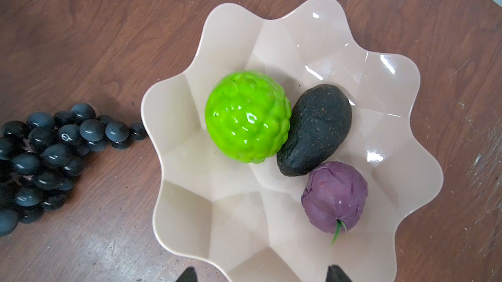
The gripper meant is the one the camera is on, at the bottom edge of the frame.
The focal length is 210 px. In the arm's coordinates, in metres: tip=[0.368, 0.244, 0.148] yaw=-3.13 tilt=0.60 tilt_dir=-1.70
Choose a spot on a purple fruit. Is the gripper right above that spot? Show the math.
Purple fruit: at (335, 195)
Going straight down, the gripper lands at: (249, 227)
Gap right in the image ≈ 0.067 m
Gap up in the image ≈ 0.030 m
Image right, in the arm's axes = (cos(yaw), sin(yaw)) = (cos(-3.13), sin(-3.13)) = (-1.000, -0.012)
Image up, in the arm's axes = (-sin(yaw), cos(yaw)) = (0.012, -1.000)
Move = gap right × image right + gap up × image up = 0.067 × (-1.000, -0.012) + 0.030 × (0.012, -1.000) = (-0.067, -0.031) m
Goal = tip + move = (0.368, 0.244) + (-0.067, -0.031) = (0.301, 0.213) m
Distance to move = √((-0.067)² + (-0.031)²) = 0.074 m
Lined up (within 0.02 m)? 0.074 ≥ 0.02, so no
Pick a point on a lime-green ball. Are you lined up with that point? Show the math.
Lime-green ball: at (248, 110)
Going straight down, the gripper lands at: (249, 227)
Gap right in the image ≈ -0.004 m
Gap up in the image ≈ 0.091 m
Image right, in the arm's axes = (cos(yaw), sin(yaw)) = (cos(-3.13), sin(-3.13)) = (-1.000, -0.012)
Image up, in the arm's axes = (-sin(yaw), cos(yaw)) = (0.012, -1.000)
Move = gap right × image right + gap up × image up = -0.004 × (-1.000, -0.012) + 0.091 × (0.012, -1.000) = (0.005, -0.091) m
Goal = tip + move = (0.368, 0.244) + (0.005, -0.091) = (0.373, 0.153) m
Distance to move = √(0.005² + (-0.091)²) = 0.091 m
Lined up (within 0.02 m)? 0.091 ≥ 0.02, so no
